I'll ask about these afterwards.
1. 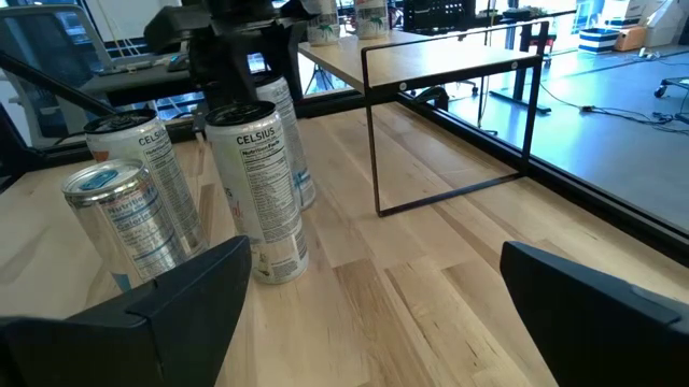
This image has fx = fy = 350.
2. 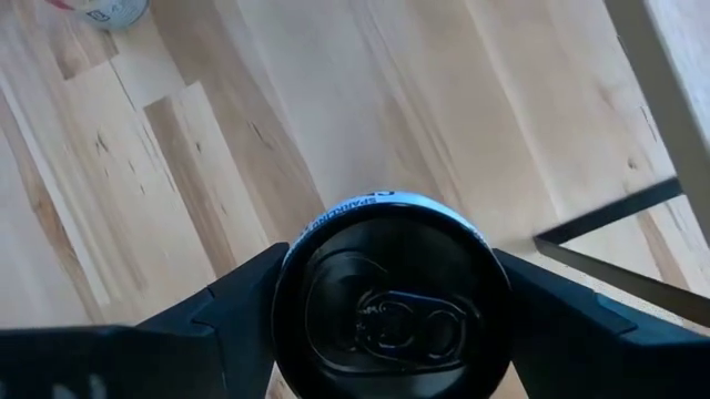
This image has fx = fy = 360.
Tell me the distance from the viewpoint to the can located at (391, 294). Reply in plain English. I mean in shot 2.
The camera is 0.080 metres from the can located at (391, 294).
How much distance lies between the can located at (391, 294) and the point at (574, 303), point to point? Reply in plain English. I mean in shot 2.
Estimated: 0.037 metres.
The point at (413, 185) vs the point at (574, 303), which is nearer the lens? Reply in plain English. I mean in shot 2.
the point at (574, 303)
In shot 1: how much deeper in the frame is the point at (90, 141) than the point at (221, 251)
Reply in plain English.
Close to 0.176 metres.
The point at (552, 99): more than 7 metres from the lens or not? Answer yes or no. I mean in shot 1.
no
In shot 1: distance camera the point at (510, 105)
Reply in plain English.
It's about 3.224 metres away.
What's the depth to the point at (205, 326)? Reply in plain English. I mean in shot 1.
The depth is 0.075 metres.
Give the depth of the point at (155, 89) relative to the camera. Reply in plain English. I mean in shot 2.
About 0.241 metres from the camera.
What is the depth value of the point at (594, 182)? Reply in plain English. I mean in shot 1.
Roughly 1.995 metres.
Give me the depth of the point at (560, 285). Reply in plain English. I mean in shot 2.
About 0.080 metres from the camera.
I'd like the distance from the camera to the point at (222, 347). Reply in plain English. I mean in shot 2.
The depth is 0.057 metres.
